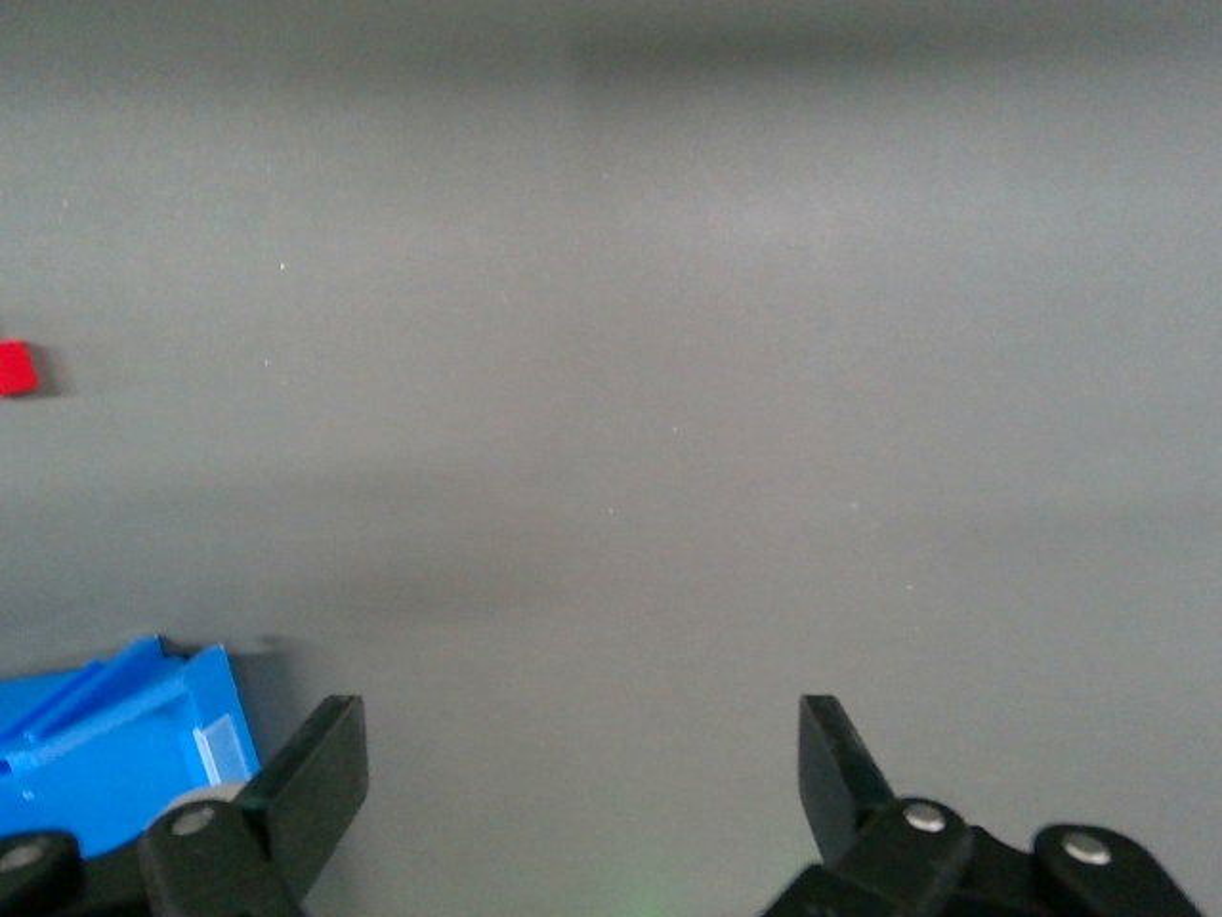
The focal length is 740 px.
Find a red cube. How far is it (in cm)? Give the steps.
Position in the image: (20, 377)
Endpoints: (19, 341), (19, 394)
Size in pixels = 394 - 341 = 53 px
Real size ≈ 3.8 cm
Depth = focal length × real size / size in pixels = 740 × 3.8 / 53 = 53.1 cm
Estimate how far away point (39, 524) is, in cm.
55.2
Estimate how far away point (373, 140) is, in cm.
49.5
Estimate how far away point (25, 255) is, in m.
0.505
